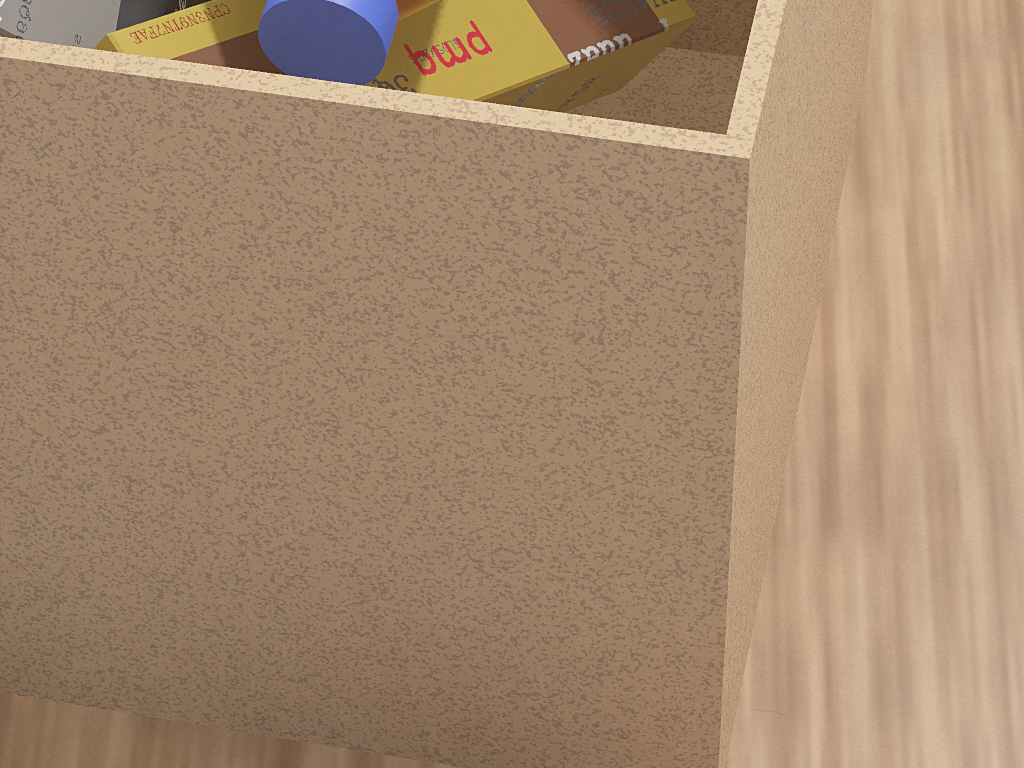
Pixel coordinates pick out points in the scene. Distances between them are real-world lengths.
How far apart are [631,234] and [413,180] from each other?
45mm

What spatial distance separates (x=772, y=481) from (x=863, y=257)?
11.3 cm

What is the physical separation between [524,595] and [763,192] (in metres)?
0.125

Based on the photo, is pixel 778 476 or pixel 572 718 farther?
pixel 778 476

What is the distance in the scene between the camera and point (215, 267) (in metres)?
0.735

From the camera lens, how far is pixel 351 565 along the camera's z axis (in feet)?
2.632

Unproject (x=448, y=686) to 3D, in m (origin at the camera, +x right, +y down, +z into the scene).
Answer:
(-0.015, 0.071, 0.830)

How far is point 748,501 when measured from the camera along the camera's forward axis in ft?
2.635

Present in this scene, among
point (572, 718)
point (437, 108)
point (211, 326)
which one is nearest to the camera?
point (437, 108)

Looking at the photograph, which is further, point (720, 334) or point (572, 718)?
point (572, 718)

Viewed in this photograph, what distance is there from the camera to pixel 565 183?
0.695 meters

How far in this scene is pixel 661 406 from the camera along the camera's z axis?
739 mm

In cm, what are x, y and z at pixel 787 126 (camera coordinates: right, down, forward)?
(5.9, -5.5, 75.8)

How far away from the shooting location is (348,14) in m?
0.797

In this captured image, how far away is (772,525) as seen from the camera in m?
0.895

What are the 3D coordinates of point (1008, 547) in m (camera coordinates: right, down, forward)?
(0.126, 0.041, 0.896)

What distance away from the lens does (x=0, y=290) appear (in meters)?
0.755

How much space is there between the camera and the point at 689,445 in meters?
0.746

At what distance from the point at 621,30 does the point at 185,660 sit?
20.3cm

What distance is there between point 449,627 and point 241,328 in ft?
0.337

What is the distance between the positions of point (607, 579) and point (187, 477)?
9.7cm

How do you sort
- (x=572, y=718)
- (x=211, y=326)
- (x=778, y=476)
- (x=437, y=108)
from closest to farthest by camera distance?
1. (x=437, y=108)
2. (x=211, y=326)
3. (x=572, y=718)
4. (x=778, y=476)

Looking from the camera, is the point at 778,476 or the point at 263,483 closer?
the point at 263,483
